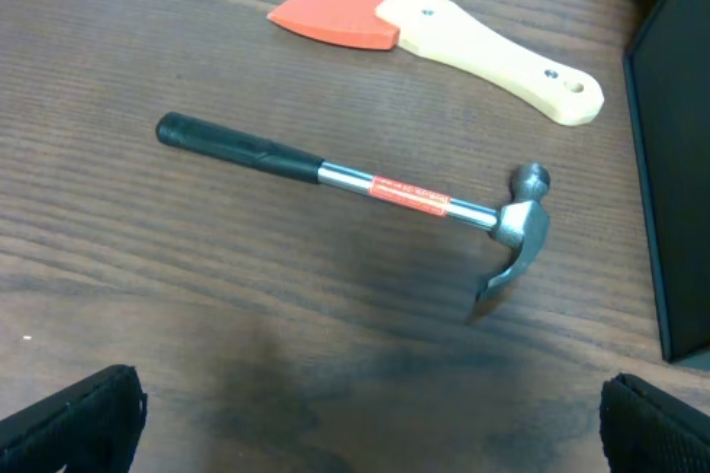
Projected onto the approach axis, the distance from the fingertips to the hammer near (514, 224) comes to 10.7 centimeters.
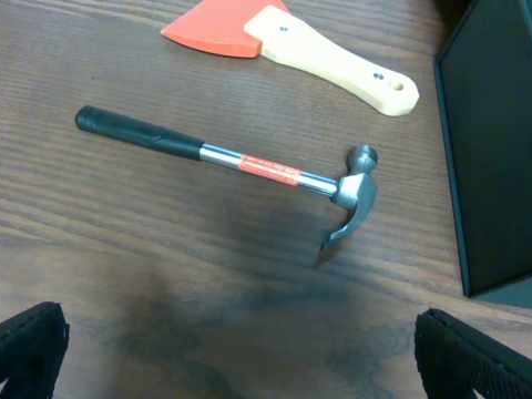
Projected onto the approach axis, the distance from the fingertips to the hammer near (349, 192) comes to 10.7 centimeters.
